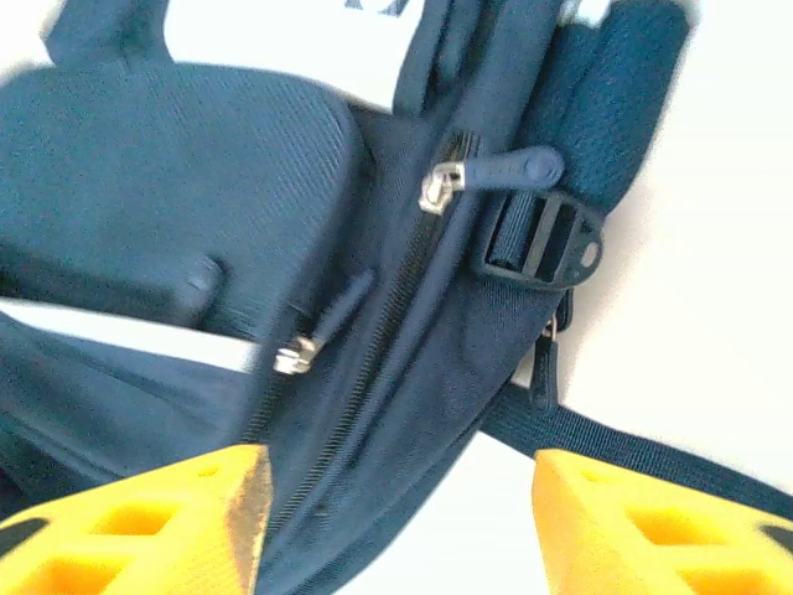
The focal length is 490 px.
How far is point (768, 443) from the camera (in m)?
0.160
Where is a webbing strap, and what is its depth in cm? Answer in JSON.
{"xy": [565, 430], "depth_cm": 17.8}
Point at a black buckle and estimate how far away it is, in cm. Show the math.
Position in the image: (563, 247)
Opposite edges: (528, 287), (556, 190)
Span in the image = sqrt((556 - 528)**2 + (287 - 190)**2) = 101 px
Physical span ~ 2.8 cm
Depth = focal length * physical span / span in the image = 490 * 2.8 / 101 = 13.6 cm
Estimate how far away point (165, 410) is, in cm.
15.8
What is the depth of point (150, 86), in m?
0.171
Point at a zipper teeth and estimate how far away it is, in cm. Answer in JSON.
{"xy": [430, 223], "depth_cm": 13.8}
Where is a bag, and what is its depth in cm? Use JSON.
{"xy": [394, 253], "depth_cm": 14.1}
